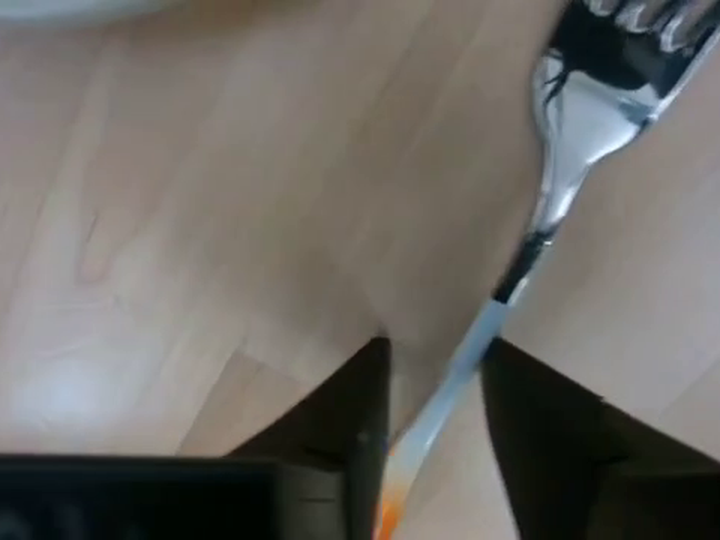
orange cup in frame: False
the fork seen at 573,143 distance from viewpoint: 82 mm
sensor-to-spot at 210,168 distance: 86 mm
